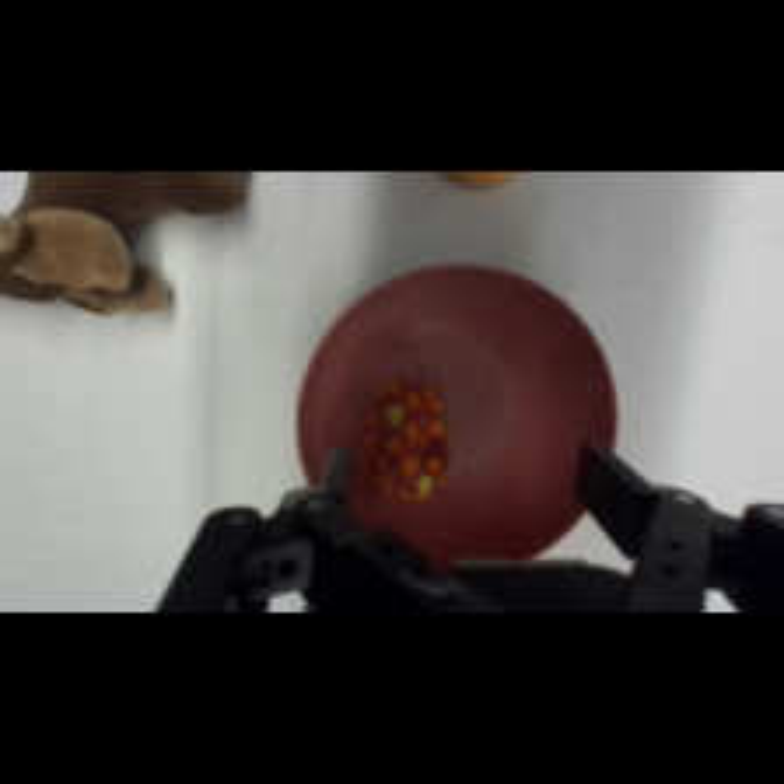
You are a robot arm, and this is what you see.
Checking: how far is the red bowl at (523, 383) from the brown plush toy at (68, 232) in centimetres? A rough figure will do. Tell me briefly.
27 centimetres
